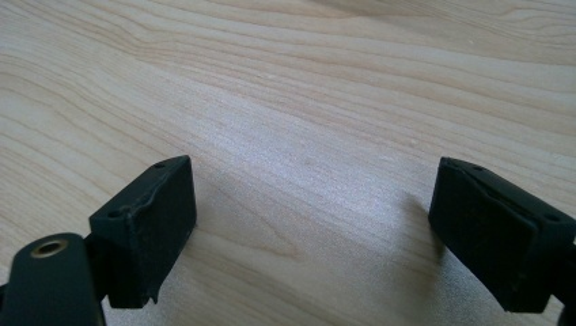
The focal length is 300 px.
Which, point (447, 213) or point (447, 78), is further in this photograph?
point (447, 78)

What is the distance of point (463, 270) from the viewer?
94 mm

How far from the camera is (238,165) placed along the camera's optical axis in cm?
11.1

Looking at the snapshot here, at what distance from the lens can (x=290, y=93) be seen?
12.6 cm

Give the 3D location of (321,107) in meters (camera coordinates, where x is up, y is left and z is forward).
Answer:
(0.023, -0.014, 0.123)

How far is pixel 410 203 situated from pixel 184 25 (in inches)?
5.21

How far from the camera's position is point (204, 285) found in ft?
0.304

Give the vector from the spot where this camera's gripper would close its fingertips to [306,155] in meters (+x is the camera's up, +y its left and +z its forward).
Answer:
(0.009, 0.002, 0.001)

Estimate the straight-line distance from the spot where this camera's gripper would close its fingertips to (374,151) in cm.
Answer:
2.7

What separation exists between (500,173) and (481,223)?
0.052 meters

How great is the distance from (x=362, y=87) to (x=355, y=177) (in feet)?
0.141

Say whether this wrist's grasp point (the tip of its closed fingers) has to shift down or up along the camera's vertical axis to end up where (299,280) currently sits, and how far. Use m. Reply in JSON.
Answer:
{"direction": "down", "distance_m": 0.031}

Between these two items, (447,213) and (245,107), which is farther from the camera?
(245,107)

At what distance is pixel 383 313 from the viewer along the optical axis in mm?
89

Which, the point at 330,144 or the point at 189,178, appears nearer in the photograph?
the point at 189,178

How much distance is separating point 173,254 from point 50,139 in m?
0.082

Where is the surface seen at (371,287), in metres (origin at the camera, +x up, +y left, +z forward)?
(-0.039, -0.026, 0.092)

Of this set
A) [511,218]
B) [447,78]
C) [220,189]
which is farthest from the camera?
[447,78]

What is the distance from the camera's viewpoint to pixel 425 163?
0.111 metres

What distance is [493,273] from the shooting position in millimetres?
67

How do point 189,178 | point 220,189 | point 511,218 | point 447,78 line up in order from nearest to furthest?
1. point 511,218
2. point 189,178
3. point 220,189
4. point 447,78

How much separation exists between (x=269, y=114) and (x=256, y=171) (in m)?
0.026

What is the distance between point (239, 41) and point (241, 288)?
10.9cm

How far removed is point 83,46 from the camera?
0.456 ft

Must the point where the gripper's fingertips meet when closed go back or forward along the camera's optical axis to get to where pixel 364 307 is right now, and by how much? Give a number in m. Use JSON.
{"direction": "back", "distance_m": 0.023}

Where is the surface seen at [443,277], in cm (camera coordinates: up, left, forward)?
(-3.7, -5.0, 9.3)

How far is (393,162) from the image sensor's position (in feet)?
0.366
